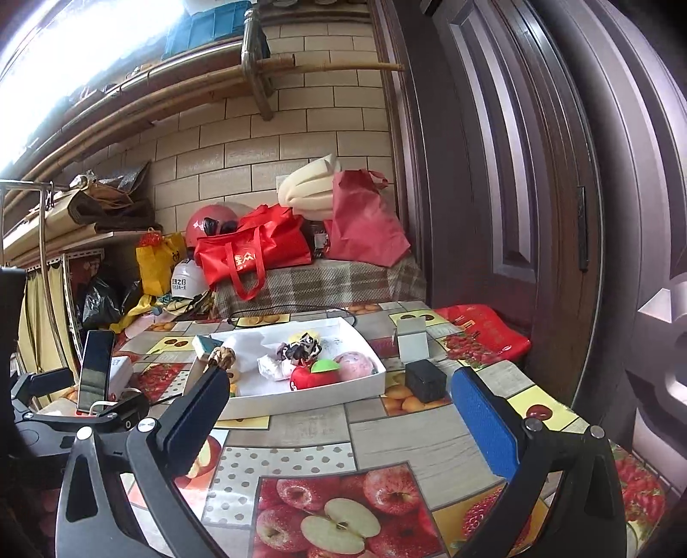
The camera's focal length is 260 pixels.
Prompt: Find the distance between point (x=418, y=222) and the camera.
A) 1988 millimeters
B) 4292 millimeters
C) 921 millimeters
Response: C)

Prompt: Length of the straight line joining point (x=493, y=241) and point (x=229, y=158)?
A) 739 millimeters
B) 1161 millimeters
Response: B)

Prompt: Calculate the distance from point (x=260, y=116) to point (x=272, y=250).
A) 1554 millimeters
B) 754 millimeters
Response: B)

